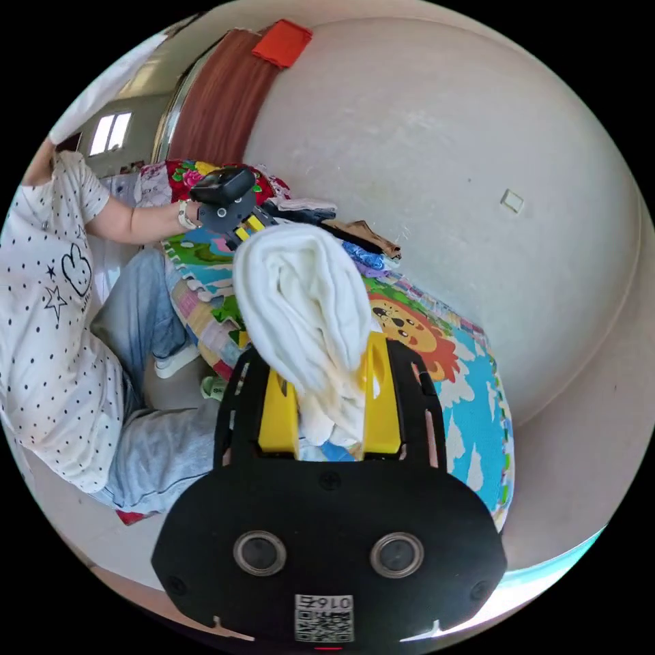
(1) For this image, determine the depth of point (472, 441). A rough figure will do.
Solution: approx. 33 centimetres
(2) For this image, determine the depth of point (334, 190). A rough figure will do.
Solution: approx. 115 centimetres
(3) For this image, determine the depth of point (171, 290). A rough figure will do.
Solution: approx. 51 centimetres
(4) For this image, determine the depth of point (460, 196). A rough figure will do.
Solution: approx. 80 centimetres
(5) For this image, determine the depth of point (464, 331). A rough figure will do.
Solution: approx. 86 centimetres
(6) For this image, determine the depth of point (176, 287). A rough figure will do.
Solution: approx. 49 centimetres
